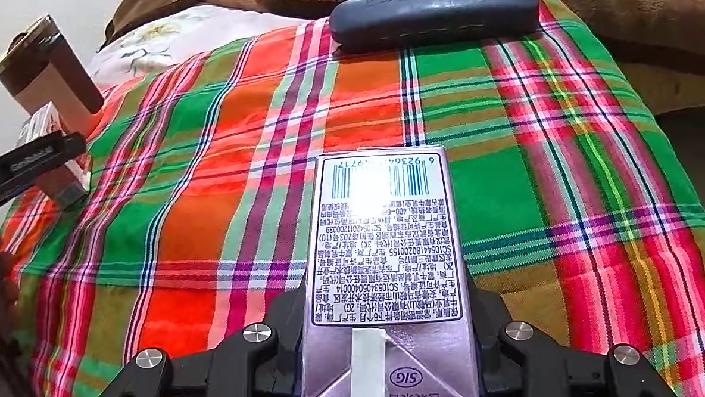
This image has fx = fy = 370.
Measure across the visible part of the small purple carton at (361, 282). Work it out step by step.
True size ~ 3.6 cm
Endpoints: (305, 282), (466, 282)
Size in the image = 466 - 305 = 161 px
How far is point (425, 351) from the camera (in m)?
0.069
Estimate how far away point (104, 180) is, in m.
0.228
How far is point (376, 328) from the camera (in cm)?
7.3
